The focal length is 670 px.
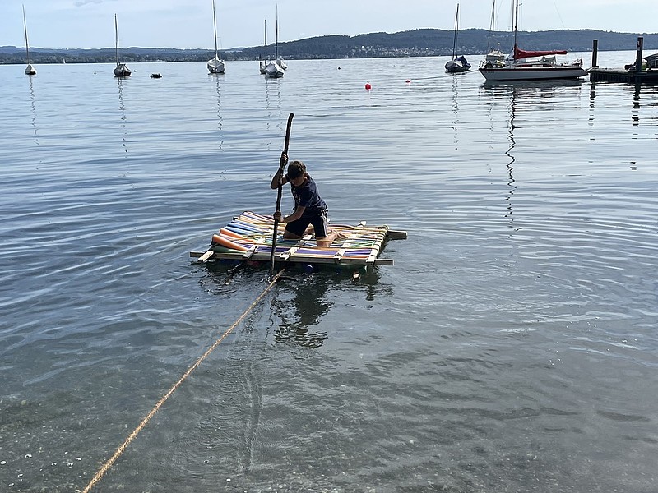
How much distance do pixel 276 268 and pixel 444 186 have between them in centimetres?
847

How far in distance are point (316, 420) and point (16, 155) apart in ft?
77.4

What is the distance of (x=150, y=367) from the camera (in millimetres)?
8227

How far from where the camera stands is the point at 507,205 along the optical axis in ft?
52.7

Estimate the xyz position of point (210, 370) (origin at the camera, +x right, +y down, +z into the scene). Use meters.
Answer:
(-1.44, 1.51, 8.12)

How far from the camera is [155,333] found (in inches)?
362

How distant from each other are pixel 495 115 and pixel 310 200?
29099 millimetres

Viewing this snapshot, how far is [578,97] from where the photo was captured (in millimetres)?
49531

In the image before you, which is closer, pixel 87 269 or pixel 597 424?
pixel 597 424

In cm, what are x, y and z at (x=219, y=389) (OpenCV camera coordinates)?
(-126, 165, 766)

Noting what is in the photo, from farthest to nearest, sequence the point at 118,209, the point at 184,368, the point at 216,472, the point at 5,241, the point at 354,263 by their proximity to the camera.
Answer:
1. the point at 118,209
2. the point at 5,241
3. the point at 354,263
4. the point at 184,368
5. the point at 216,472

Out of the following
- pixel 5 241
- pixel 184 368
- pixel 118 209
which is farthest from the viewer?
pixel 118 209

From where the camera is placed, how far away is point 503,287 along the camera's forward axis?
10.5 m

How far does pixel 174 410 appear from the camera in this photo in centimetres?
727

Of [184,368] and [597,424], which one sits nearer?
[597,424]

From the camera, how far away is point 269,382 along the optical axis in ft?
25.6

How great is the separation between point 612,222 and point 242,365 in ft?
31.2

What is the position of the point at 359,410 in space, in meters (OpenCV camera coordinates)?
(0.33, 1.77, 7.17)

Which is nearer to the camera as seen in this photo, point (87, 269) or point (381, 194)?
point (87, 269)

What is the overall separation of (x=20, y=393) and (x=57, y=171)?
16.5 m

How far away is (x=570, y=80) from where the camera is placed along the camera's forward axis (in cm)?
6631

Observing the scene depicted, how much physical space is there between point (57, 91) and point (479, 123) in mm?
56753

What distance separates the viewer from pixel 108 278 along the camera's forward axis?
1145 cm
